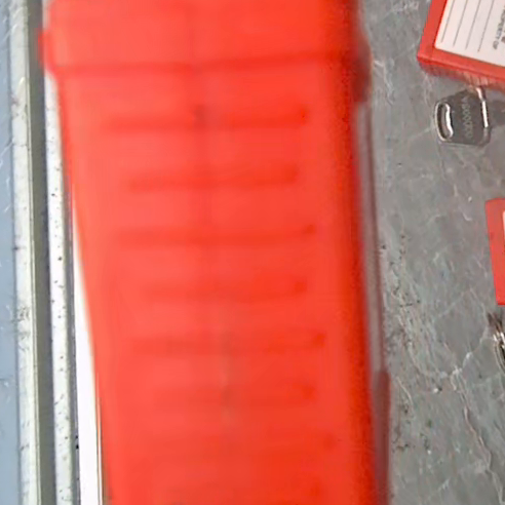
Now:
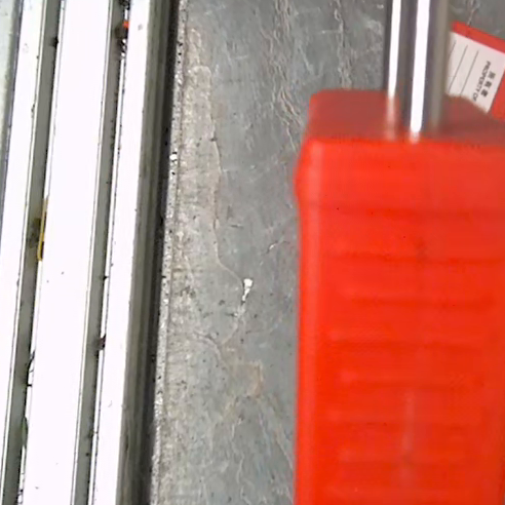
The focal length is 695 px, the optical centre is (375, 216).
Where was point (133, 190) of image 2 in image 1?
hidden
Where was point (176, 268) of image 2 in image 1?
hidden
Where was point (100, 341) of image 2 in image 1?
hidden
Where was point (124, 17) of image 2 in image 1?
hidden
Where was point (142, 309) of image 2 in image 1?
hidden
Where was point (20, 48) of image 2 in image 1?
hidden
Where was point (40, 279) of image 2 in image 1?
hidden
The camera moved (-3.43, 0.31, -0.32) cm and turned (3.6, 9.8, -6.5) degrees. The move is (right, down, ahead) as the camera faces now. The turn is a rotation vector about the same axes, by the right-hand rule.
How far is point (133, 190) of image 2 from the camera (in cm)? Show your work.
Same point in image 1: hidden, so can't triangulate
Estimated depth ≈ 29.8 cm
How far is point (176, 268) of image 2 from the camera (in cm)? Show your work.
Same point in image 1: hidden, so can't triangulate
Estimated depth ≈ 29.4 cm
